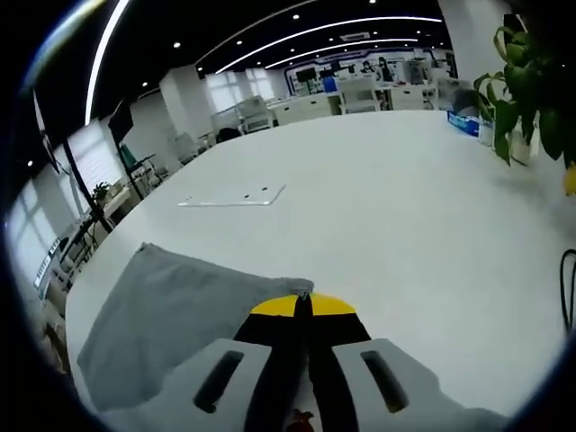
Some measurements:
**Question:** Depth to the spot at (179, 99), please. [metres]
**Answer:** Approximately 3.119 metres

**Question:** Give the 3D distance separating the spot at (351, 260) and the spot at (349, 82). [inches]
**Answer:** Approximately 101.3 inches

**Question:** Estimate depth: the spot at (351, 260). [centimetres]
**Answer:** Approximately 16.6 centimetres

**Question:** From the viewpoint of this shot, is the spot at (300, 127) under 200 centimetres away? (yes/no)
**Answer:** Yes

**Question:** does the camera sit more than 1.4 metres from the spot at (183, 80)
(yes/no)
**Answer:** Yes

